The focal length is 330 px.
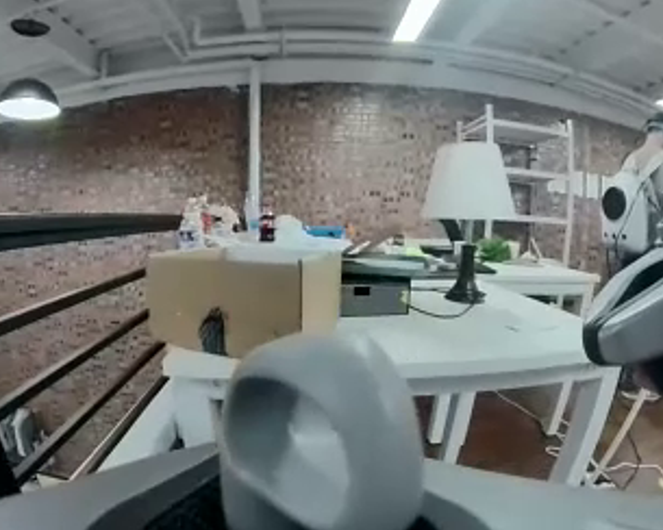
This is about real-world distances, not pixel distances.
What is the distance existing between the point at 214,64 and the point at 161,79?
61.5 centimetres

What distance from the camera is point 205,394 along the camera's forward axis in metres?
0.431

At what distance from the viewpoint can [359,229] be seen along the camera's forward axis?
3406mm

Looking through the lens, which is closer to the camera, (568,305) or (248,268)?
(248,268)

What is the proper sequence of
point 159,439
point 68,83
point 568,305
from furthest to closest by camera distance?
point 68,83 > point 568,305 > point 159,439

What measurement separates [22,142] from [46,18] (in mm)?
1739

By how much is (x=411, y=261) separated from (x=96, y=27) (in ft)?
12.101

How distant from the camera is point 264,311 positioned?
0.394 m

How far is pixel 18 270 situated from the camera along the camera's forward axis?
292.1cm

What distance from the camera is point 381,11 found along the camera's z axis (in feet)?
9.055

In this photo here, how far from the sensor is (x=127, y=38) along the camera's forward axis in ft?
8.692

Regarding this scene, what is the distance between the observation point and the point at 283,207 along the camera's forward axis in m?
3.281

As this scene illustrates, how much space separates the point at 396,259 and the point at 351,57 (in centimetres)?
310.8

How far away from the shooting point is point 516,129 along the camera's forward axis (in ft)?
9.497

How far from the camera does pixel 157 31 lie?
8.754ft

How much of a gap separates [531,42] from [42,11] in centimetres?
467.3

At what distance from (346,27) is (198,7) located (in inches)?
57.63

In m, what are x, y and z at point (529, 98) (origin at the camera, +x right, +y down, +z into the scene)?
(2.294, -1.879, 3.402)

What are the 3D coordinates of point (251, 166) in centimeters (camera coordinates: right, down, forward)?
(-76.0, -97.6, 307.2)

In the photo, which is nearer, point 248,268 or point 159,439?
point 248,268

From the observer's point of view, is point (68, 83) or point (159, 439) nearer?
point (159, 439)

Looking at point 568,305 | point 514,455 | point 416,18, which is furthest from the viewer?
point 568,305

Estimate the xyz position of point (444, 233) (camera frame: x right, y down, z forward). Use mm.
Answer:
(1209, -339, 3520)
